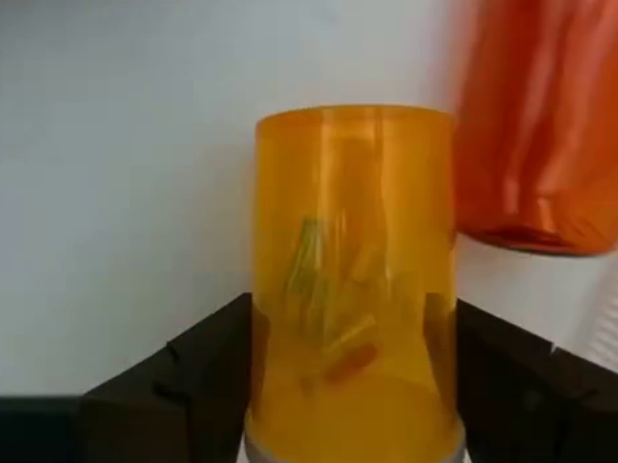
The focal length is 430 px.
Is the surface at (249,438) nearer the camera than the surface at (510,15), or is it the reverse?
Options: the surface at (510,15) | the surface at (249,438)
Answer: the surface at (249,438)
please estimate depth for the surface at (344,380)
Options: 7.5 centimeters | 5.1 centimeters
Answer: 7.5 centimeters
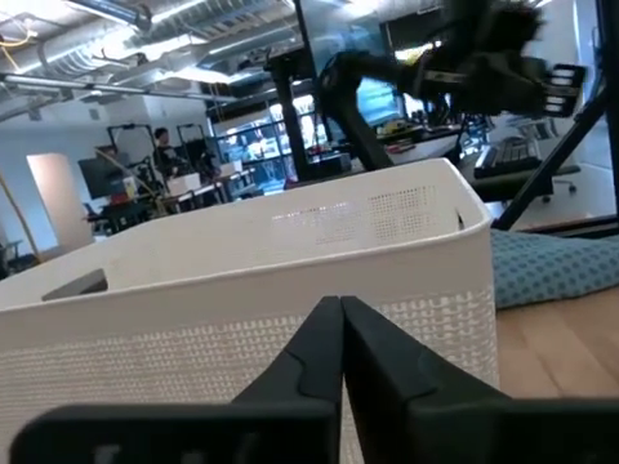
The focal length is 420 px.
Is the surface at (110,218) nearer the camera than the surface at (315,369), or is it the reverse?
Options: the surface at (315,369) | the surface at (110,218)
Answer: the surface at (315,369)
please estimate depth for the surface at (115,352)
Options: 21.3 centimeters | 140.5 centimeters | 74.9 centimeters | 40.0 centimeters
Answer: 21.3 centimeters
